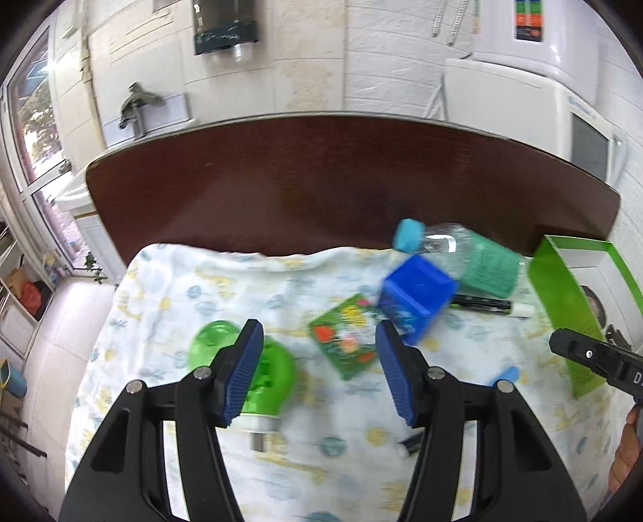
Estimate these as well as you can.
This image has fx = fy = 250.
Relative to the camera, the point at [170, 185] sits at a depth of 8.5 in.
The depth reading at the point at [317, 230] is 9.9 in.
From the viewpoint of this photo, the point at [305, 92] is 22.1 in away.
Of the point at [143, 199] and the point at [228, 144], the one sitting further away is the point at [143, 199].
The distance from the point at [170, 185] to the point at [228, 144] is 3.3 in.
